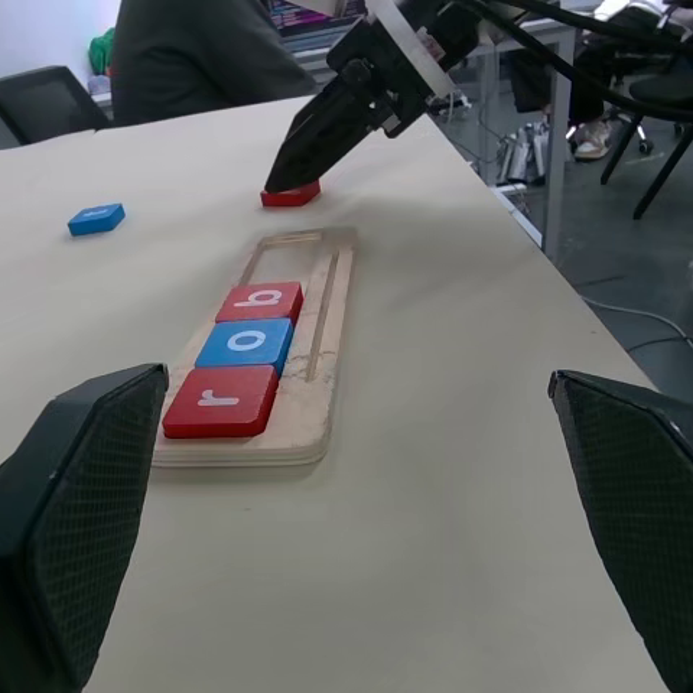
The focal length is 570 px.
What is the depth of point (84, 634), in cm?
6.8
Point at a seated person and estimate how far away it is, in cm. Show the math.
Pixel: (194, 58)
Edge pixels: (112, 64), (281, 45)
Size in pixels = sqrt((281 - 112)^2 + (64 - 45)^2) = 170 px
Physical size: about 30.3 cm
Depth = focal length * physical size / size in pixels = 570 * 30.3 / 170 = 101.6 cm
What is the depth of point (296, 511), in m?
0.153
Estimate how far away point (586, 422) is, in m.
0.091
